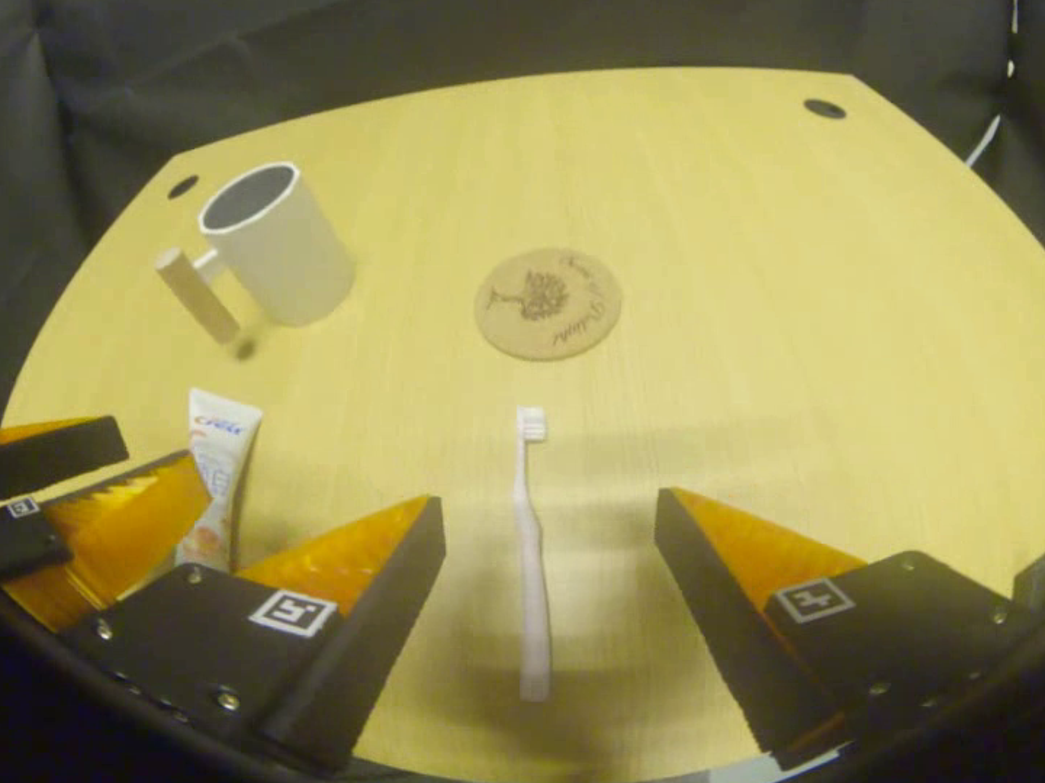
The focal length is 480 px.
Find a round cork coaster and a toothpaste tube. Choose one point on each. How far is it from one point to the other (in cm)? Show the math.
Round cork coaster: at (552, 289), depth ≈ 31.0 cm
Toothpaste tube: at (224, 424), depth ≈ 25.0 cm
Difference in the image plane ≈ 23.1 cm
Depth difference = 31.0 − 25.0 = 6.0 cm
Distance = √(difference in the image plane² + depth difference²) = √(23.1² + 6.0²) = 23.9 cm
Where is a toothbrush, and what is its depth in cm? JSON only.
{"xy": [533, 427], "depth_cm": 24.6}
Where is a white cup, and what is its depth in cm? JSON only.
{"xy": [269, 231], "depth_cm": 24.2}
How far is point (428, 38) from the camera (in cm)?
51.9
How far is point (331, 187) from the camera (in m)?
0.447
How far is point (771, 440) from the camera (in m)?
0.218
